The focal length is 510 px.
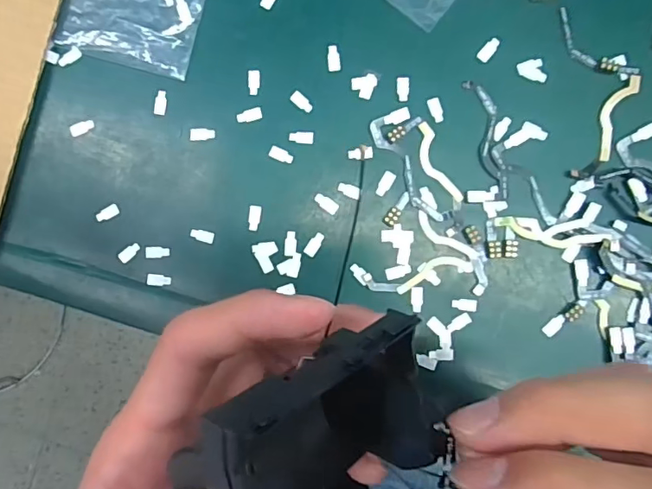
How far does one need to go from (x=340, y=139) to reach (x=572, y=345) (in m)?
0.135

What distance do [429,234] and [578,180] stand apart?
0.068 m

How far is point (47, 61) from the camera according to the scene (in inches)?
8.85

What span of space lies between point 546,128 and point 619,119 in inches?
1.20

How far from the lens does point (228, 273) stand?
0.750ft

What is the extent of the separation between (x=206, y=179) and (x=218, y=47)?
0.195ft

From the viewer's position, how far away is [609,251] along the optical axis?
0.236m

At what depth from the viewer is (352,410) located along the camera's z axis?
0.165 meters

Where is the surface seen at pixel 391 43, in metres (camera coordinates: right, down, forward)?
(0.027, -0.089, 0.236)

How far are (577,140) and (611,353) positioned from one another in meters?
0.094

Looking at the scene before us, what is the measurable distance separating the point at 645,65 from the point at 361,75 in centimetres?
12.0

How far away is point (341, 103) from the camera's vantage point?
0.769 feet

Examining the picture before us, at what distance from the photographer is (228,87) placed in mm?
230

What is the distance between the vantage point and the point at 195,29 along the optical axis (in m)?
0.229

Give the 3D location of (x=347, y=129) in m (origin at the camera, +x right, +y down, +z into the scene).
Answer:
(0.008, -0.051, 0.234)

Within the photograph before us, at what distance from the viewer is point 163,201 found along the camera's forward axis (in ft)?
0.748

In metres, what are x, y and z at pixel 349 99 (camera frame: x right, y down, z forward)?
(0.009, -0.064, 0.235)

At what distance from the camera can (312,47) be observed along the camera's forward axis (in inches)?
9.23
